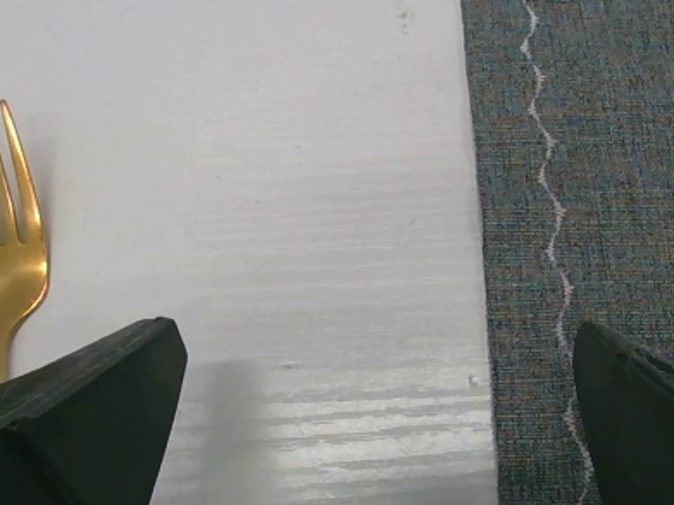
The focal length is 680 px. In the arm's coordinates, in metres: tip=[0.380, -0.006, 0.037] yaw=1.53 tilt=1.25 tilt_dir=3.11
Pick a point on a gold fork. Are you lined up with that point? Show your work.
Gold fork: at (6, 264)
Spot straight below the gripper: (382, 362)
Offset right in the picture ~ -0.106 m
Offset up in the picture ~ 0.026 m
Picture right, in the arm's axes = (cos(yaw), sin(yaw)) = (cos(1.53), sin(1.53)) = (0.041, 0.999)
Picture up, in the arm's axes = (-sin(yaw), cos(yaw)) = (-0.999, 0.041)
Move = offset right * picture right + offset up * picture up = -0.106 * (0.041, 0.999) + 0.026 * (-0.999, 0.041) = (-0.030, -0.105) m
New position = tip + move = (0.380, -0.006) + (-0.030, -0.105) = (0.350, -0.111) m
Length of the move = sqrt((-0.030)**2 + (-0.105)**2) = 0.109 m
Lined up (within 0.02 m)? 0.109 >= 0.02, so no
